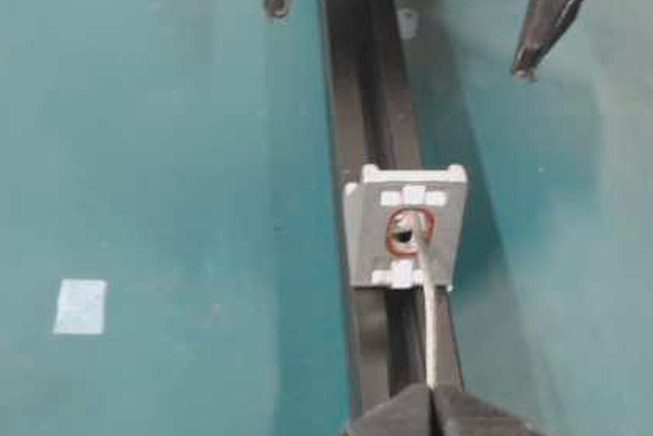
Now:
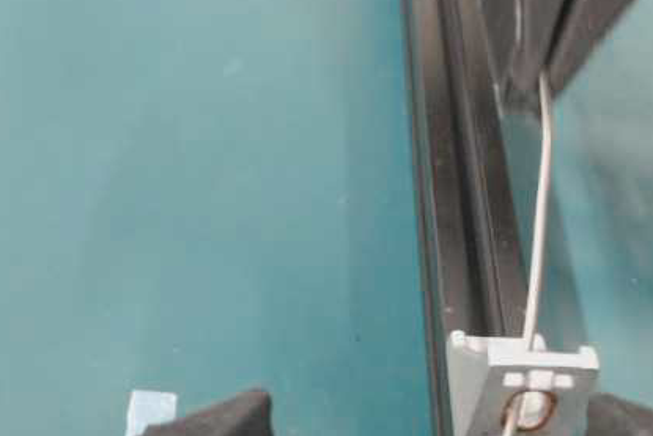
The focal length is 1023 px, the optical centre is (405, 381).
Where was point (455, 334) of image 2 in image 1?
[350, 185]
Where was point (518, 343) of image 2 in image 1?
[396, 171]
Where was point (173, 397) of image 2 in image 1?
[102, 283]
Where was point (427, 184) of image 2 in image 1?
[329, 73]
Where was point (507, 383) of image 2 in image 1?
[385, 202]
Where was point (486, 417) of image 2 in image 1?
[372, 240]
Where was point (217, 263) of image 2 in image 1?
[141, 168]
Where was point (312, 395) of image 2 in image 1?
[233, 276]
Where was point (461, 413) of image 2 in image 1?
[353, 247]
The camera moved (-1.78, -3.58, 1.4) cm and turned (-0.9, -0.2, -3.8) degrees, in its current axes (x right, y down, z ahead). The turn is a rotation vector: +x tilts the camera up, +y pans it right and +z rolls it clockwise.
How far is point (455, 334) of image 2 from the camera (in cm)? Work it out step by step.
In image 1: (350, 185)
Lens distortion: small
Without the rotation = (350, 185) rotated by (0.9, 0.2, 3.8) degrees = (367, 165)
Parallax in y = 165 - 334 = -169 px
Pixels from centre = 165 - 381 = -216 px
Depth = (focal length * move down - pixels from centre * move ahead) / parallax = (1023 * (-3.58) - (-216) * 1.4) / (-169) = (-3662.34 - (-302.4)) / (-169) = -3359.94 / (-169) = 19.9 cm
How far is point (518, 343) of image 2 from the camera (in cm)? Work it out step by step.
In image 1: (396, 171)
Lens distortion: small
Without the rotation = (396, 171) rotated by (0.9, 0.2, 3.8) degrees = (414, 154)
Parallax in y = 154 - 343 = -189 px
Pixels from centre = 154 - 381 = -227 px
Depth = (focal length * move down - pixels from centre * move ahead) / parallax = (1023 * (-3.58) - (-227) * 1.4) / (-189) = (-3662.34 - (-317.8)) / (-189) = -3344.54 / (-189) = 17.7 cm
